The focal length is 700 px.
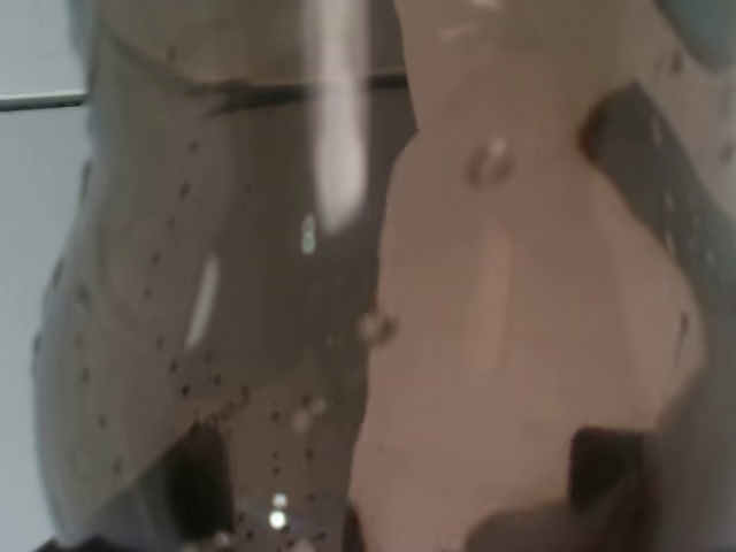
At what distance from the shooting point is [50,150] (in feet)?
1.130

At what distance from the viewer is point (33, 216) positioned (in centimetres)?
34.0

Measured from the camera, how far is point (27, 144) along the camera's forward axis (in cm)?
34.2

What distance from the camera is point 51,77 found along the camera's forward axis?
1.135 ft

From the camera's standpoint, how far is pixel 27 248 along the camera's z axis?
1.102ft

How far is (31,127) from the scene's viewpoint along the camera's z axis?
34.2cm
